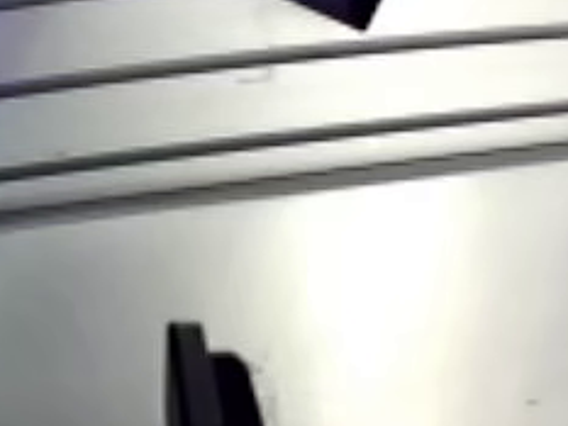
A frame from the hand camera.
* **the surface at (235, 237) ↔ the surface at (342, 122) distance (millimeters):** 93
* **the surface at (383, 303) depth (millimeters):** 598
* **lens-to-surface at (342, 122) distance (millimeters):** 547
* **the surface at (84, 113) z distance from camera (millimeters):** 511
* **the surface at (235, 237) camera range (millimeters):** 554
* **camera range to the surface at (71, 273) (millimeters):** 541
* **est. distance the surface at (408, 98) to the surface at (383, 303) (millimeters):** 134
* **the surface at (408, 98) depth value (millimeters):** 549
